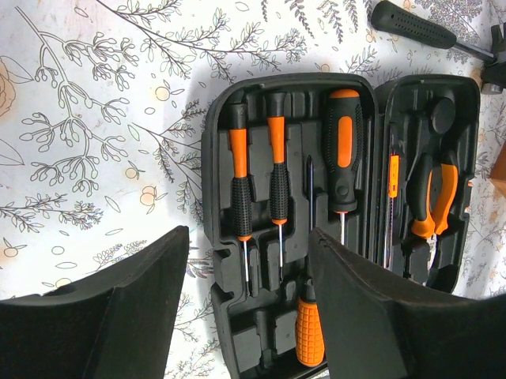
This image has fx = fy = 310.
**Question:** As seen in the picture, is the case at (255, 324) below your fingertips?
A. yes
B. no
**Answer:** A

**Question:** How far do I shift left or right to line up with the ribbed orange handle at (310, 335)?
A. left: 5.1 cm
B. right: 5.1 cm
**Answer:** B

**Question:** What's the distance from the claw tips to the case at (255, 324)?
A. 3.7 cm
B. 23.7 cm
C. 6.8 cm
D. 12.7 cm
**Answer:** D

